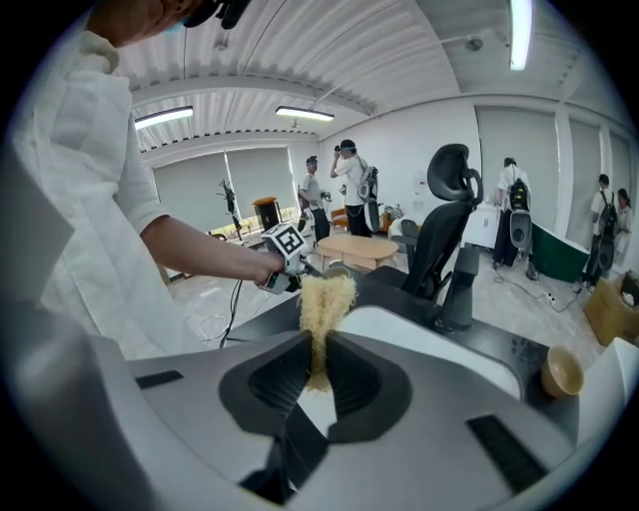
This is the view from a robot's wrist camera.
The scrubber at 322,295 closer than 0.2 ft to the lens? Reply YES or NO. NO
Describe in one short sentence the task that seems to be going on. Someone seems to be using a hand-held gripper to pick up or move a bristly, straw-coloured object.
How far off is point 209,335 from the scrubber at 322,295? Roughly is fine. 6 ft
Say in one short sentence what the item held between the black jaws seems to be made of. It seems to be made of pale, straw-coloured plant fibre.
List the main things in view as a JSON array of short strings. ["black gripper jaws", "straw-coloured fibrous object", "person in white", "black-and-white marker cube", "black office chair", "wooden table", "people wearing backpacks", "ceiling lights", "window blinds", "cardboard box", "tan round container", "dark green tub"]
